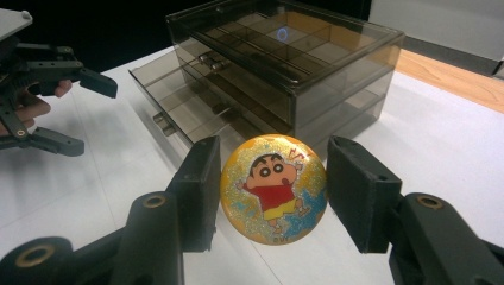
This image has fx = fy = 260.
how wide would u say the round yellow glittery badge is 0.036 m.
